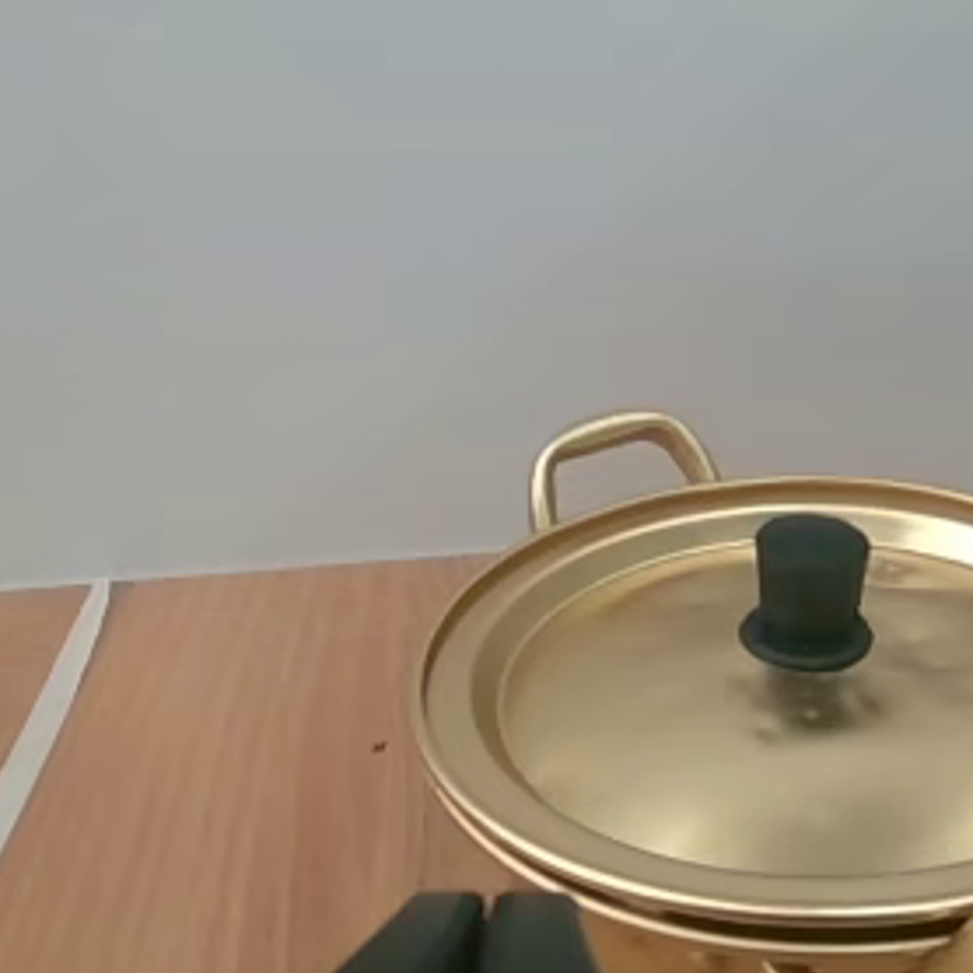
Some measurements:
Question: Does the black knob measure under 5 centimeters across? Yes or no?
Answer: Yes

Question: Right or left: which way would the black knob need to move to be horizontally centred in the frame?
Answer: left

Question: In this photo, which way must the black knob travel vertically to reach the gold pot near x=841, y=827: up or down?
Answer: down

